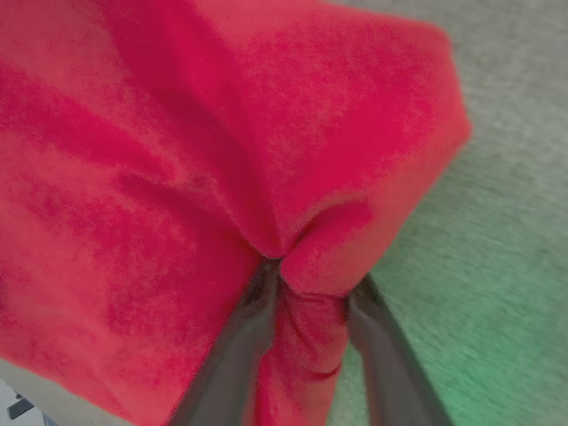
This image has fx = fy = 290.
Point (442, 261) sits 2.8 inches from the camera.
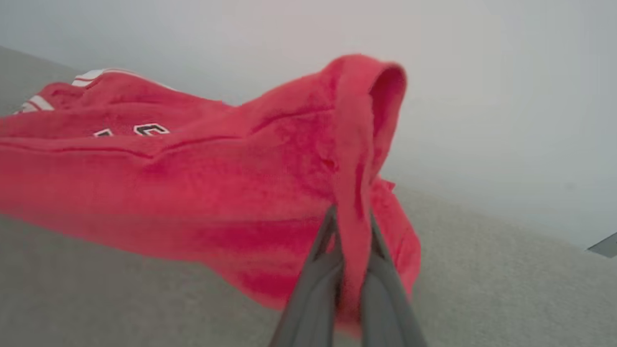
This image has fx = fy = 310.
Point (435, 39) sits 12.1 inches from the camera.
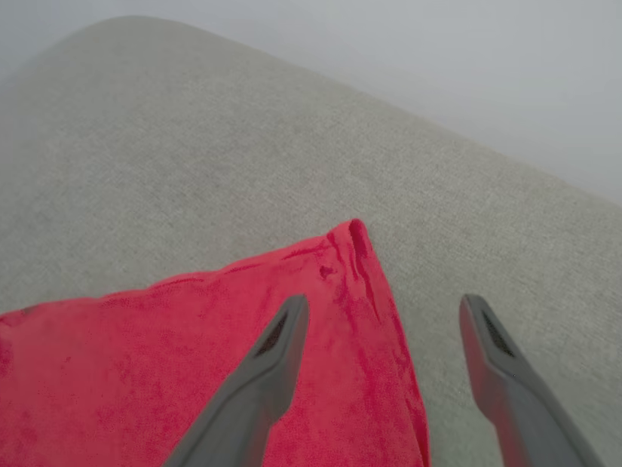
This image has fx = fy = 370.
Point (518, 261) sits 8.8 inches from the camera.
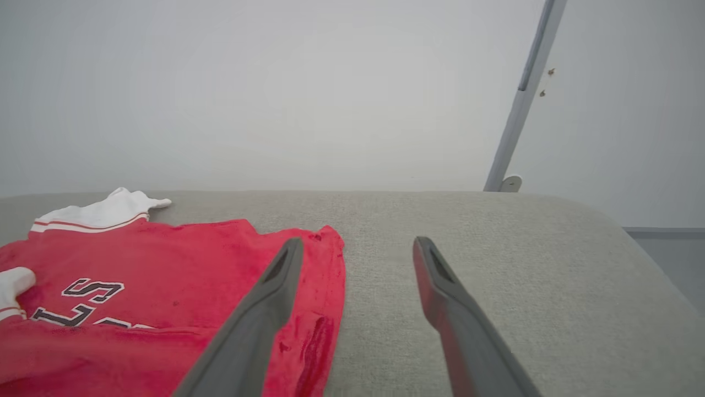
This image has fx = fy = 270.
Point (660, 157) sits 24.0 inches from the camera.
